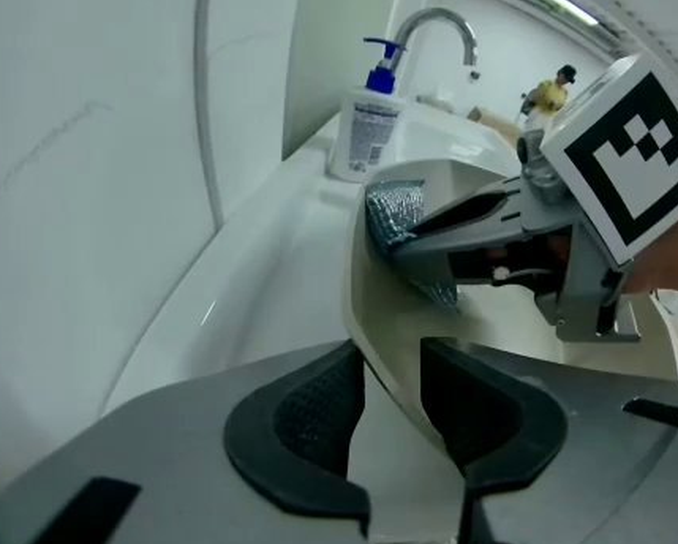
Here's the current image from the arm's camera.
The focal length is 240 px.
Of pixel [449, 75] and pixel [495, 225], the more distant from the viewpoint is pixel [449, 75].
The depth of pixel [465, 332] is 0.175 m.
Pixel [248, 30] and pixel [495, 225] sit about 0.178 m from each other.
